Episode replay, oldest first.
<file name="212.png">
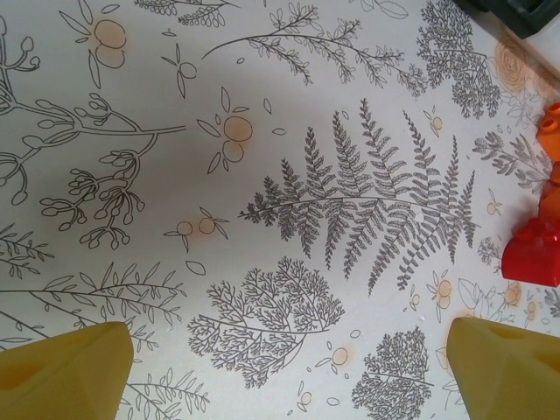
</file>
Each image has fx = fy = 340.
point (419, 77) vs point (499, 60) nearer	point (419, 77)
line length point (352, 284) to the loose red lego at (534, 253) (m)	0.133
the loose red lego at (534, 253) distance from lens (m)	0.216
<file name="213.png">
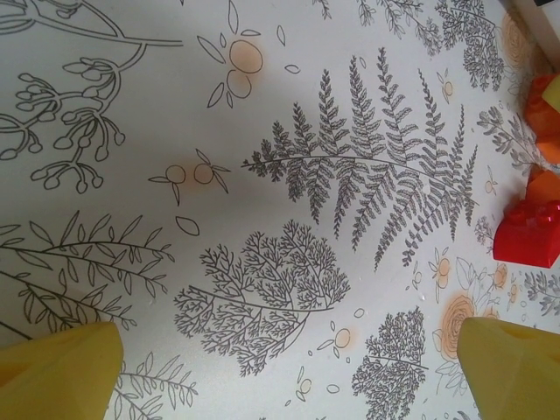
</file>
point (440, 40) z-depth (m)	0.179
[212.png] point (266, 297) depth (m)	0.153
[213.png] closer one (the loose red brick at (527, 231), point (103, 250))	point (103, 250)
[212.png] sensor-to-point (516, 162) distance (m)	0.239
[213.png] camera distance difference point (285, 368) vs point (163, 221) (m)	0.030
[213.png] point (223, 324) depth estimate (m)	0.118
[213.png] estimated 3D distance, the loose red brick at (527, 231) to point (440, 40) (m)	0.131
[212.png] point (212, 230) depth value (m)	0.142
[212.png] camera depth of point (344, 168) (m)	0.172
